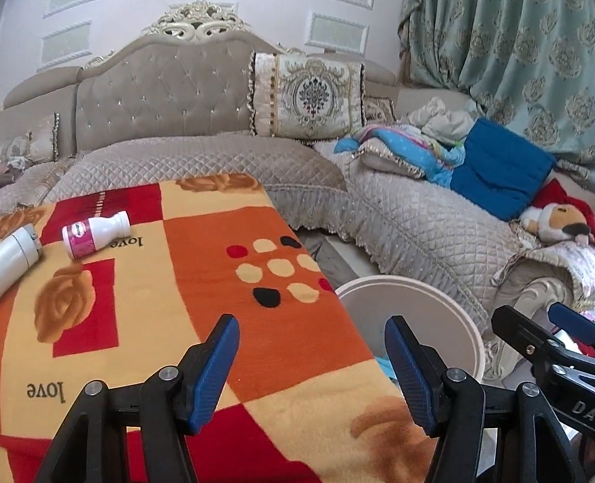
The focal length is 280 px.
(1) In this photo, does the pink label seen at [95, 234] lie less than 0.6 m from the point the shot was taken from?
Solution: Yes
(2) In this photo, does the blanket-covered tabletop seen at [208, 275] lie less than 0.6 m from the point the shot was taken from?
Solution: Yes
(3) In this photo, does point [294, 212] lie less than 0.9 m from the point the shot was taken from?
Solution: No
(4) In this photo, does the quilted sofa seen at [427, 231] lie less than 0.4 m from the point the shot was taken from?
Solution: No
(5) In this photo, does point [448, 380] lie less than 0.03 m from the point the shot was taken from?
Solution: No
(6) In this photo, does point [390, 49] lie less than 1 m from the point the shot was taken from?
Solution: No
